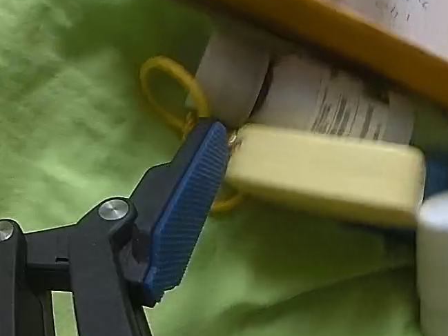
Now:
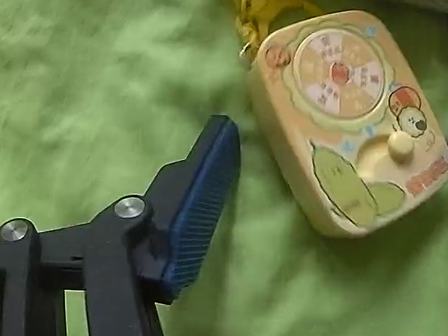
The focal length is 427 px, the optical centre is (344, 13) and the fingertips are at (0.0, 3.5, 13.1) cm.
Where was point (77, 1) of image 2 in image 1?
[5, 116]
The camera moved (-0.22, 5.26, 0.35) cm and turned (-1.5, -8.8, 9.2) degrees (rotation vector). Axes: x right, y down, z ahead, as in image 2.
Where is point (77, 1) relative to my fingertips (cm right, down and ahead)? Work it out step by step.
In image 1: (5, 116)
Lens distortion: too large to triangulate
Depth ≈ 12.0 cm
Right of the camera ≈ -8.7 cm
Down from the camera ≈ -0.4 cm
Offset = (right, down, depth) - fingertips = (-8.7, -0.4, 12.0) - (0.0, 3.5, 13.1) = (-8.7, -3.9, -1.1) cm
Would the fingertips close on that exact spot? no
